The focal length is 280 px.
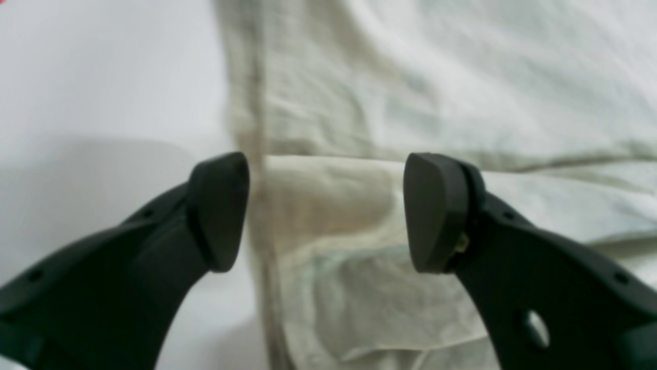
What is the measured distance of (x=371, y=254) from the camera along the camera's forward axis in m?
0.15

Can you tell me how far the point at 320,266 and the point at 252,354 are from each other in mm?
65

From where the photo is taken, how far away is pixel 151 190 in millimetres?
147

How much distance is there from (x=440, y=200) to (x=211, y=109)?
0.12m

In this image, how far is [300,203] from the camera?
140 millimetres

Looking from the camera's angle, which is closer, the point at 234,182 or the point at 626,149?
the point at 234,182

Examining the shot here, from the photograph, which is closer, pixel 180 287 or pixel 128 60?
pixel 180 287

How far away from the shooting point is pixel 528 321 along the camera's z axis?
0.205ft

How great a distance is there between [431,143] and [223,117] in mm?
109

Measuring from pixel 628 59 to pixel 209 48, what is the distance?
0.718 ft

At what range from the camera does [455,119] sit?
146mm

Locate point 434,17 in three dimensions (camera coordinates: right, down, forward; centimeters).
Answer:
(5.4, -8.5, 14.2)

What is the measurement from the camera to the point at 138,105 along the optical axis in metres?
0.14

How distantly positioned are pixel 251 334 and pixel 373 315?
69 mm

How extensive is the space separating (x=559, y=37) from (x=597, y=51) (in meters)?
0.02

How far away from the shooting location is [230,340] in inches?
6.15

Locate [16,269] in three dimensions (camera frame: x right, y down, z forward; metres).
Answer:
(-0.171, 0.046, 0.152)

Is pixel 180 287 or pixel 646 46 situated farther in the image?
pixel 646 46

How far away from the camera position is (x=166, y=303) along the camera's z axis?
70 millimetres

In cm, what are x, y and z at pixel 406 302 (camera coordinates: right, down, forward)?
(4.2, 6.3, 14.8)

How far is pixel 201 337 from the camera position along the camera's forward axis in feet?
0.51
